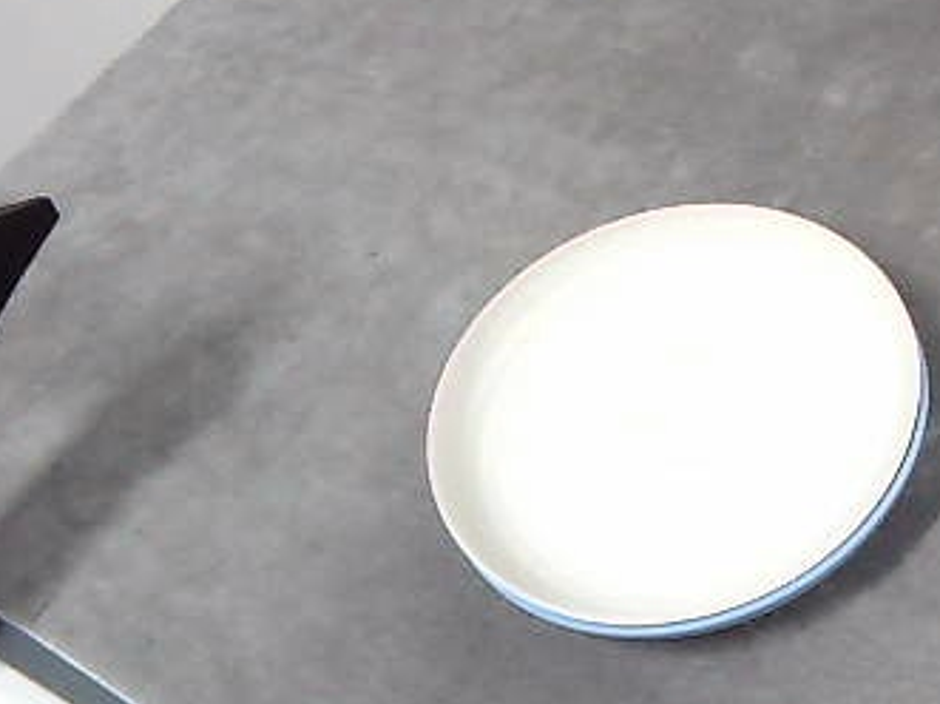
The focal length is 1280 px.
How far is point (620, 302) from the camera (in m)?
0.572
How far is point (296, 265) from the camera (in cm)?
68.1
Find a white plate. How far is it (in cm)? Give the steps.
Location: (680, 418)
Endpoints: (453, 532), (905, 306)
Size in pixels = sqrt((905 - 453)^2 + (532 - 306)^2) = 505 px
Real size ≈ 19.9 cm
Distance = focal length * real size / size in pixels = 1280 * 19.9 / 505 = 50.4 cm
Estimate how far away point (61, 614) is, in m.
0.590
